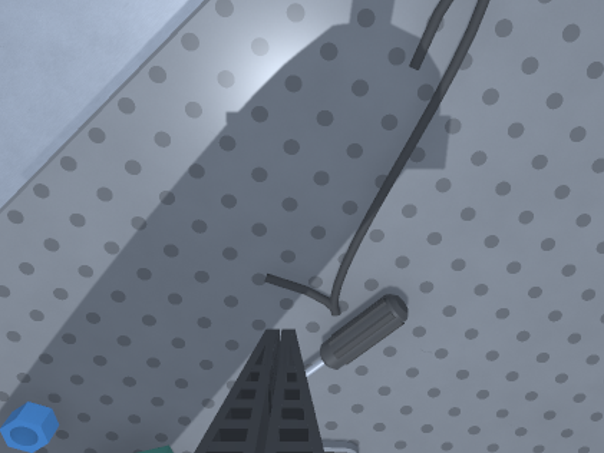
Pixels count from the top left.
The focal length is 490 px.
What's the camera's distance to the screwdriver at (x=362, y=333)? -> 275 mm
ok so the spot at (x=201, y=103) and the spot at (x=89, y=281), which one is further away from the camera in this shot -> the spot at (x=89, y=281)
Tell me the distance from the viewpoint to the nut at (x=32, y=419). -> 325 mm
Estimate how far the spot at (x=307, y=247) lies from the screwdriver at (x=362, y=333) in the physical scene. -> 57 mm
